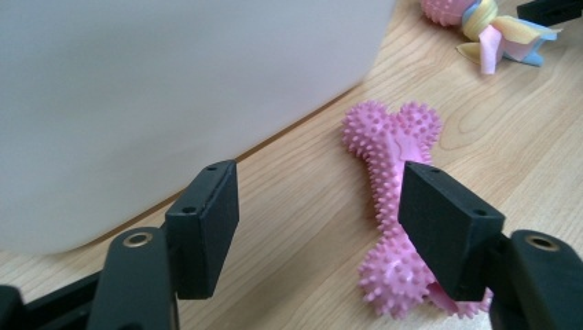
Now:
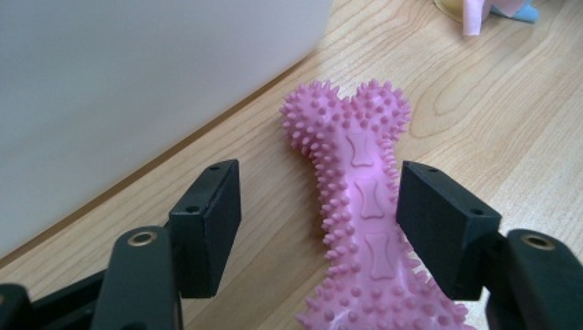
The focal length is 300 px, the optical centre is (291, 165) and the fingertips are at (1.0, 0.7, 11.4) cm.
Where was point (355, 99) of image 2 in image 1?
[400, 114]
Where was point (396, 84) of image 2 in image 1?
[430, 106]
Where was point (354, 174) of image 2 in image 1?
[402, 165]
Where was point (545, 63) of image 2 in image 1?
[550, 98]
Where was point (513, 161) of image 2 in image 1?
[525, 171]
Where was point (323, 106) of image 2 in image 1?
[377, 118]
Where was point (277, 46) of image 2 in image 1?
[333, 75]
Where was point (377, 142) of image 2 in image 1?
[418, 145]
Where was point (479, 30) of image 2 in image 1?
[494, 70]
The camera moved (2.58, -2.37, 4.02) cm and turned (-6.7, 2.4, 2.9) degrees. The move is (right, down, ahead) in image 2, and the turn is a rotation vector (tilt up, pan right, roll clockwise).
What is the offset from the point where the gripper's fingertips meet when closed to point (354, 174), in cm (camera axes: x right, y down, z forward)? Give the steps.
In image 1: (402, 165)
Lens distortion: small
Without the rotation = (402, 165) rotated by (6.7, -2.4, -2.9) degrees = (388, 125)
Shift in y = 125 − 174 = -49 px
Pixels from centre = 125 − 165 = -40 px
Depth = (focal length × move down − pixels from centre × move ahead) / shift = (300 × (-2.37) − (-40) × 4.02) / (-49) = (-711 − (-160.8)) / (-49) = -550.2 / (-49) = 11.2 cm
Right of the camera = (x − centre x) × depth / focal length = (354 − 291) × 11.2 / 300 = 2.4 cm
Down from the camera = (y − centre y) × depth / focal length = (174 − 165) × 11.2 / 300 = 0.3 cm
From the fingertips = (right, down, depth) − fingertips = (2.4, 0.3, 11.2) − (1.0, 0.7, 11.4) = (1.4, -0.4, -0.2) cm
Between the fingers? yes
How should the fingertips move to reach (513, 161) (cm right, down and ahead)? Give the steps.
In image 1: (525, 171)
Lens distortion: small
Without the rotation = (525, 171) rotated by (6.7, -2.4, -2.9) degrees = (506, 125)
Shift in y = 125 − 161 = -36 px
Pixels from centre = 125 − 165 = -40 px
Depth = (focal length × move down − pixels from centre × move ahead) / shift = (300 × (-2.37) − (-40) × 4.02) / (-36) = (-711 − (-160.8)) / (-36) = -550.2 / (-36) = 15.3 cm
Right of the camera ≈ 11.5 cm
Down from the camera ≈ -0.2 cm
From the fingertips = (right, down, depth) − fingertips = (11.5, -0.2, 15.3) − (1.0, 0.7, 11.4) = (10.5, -0.9, 3.9) cm
Between the fingers? no
